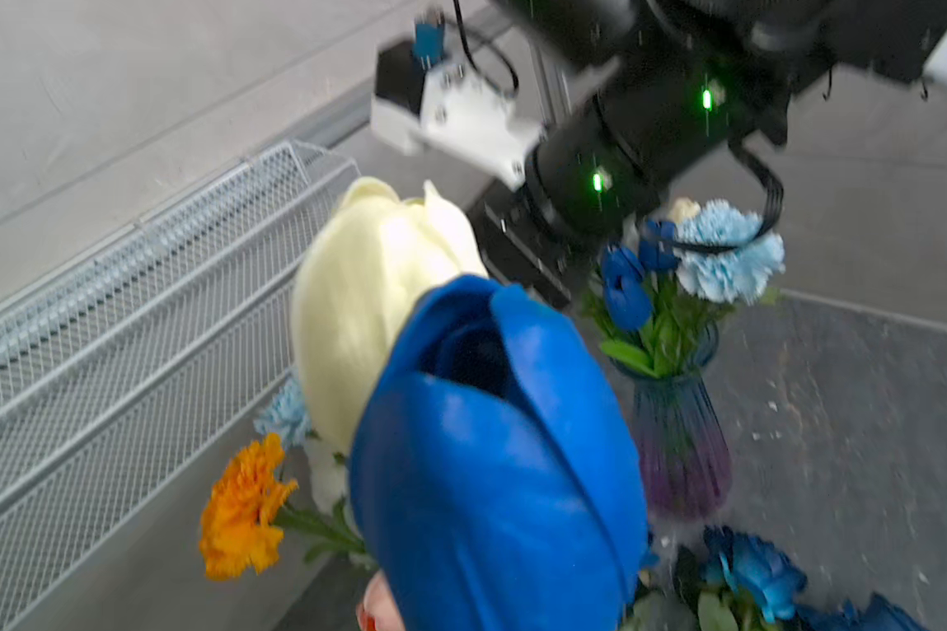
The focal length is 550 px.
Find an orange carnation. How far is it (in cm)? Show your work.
Pixel: (239, 539)
Opposite edges: (210, 498), (277, 515)
Size in the image = √((277 − 210)² + (515 − 498)²) = 69 px
Real size ≈ 4.0 cm
Distance = focal length × real size ÷ size in the image = 550 × 4.0 ÷ 69 = 31.9 cm
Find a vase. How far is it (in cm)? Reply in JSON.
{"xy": [684, 454], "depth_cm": 55.3}
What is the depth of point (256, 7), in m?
0.544
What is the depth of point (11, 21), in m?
0.410
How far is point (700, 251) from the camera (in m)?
0.340
